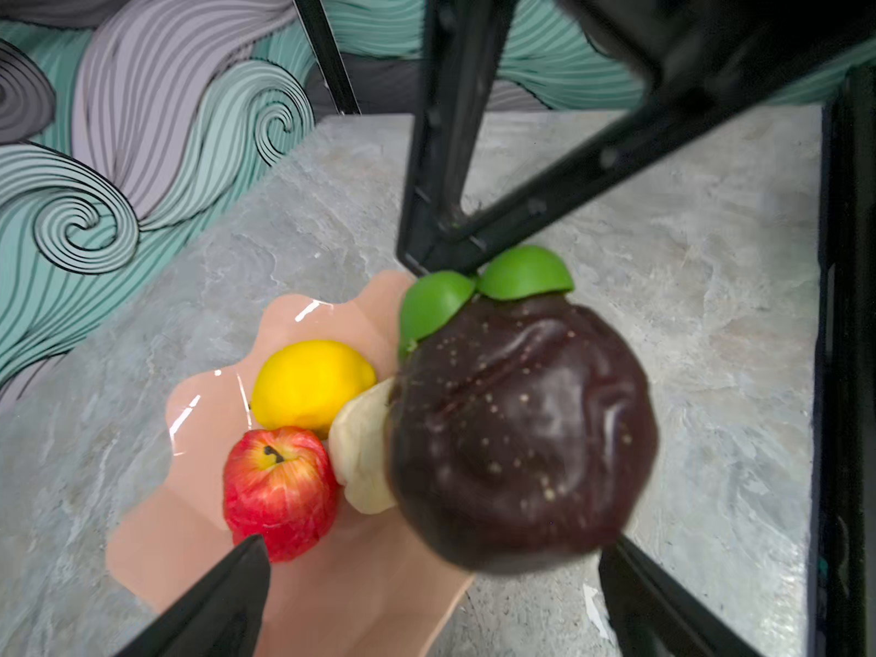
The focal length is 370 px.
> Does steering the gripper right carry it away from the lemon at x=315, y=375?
yep
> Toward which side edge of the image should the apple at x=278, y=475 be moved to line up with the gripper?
right
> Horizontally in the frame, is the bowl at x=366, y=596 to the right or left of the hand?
left
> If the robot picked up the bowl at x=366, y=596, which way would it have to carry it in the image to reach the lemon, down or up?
up
